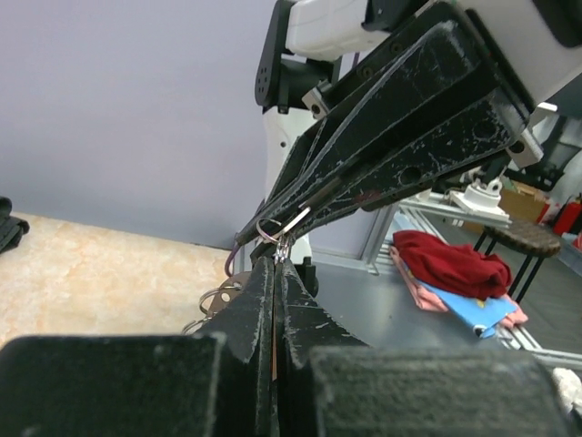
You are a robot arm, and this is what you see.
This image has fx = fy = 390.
(1) The dark cloth seen at <466, 272>: how long in centimeters? Round it. Leave out the unit.
Solution: 23
